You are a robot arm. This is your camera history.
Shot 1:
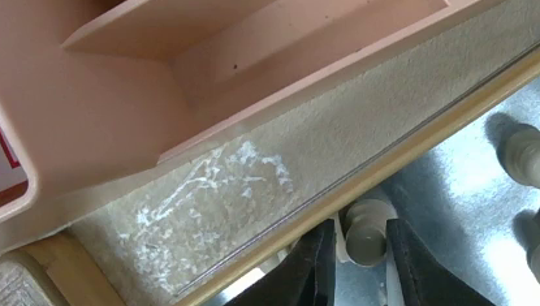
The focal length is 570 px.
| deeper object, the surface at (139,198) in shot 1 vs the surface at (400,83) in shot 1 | The surface at (139,198) in shot 1 |
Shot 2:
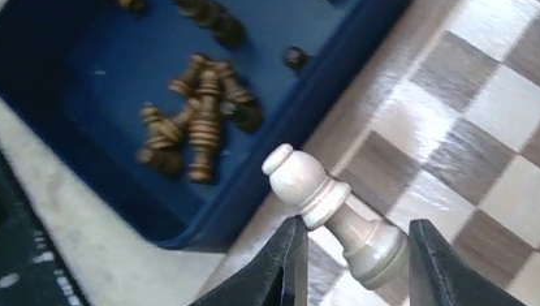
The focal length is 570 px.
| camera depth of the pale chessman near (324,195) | 0.145 m |
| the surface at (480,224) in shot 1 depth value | 0.167 m |
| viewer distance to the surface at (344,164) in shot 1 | 0.179 m |
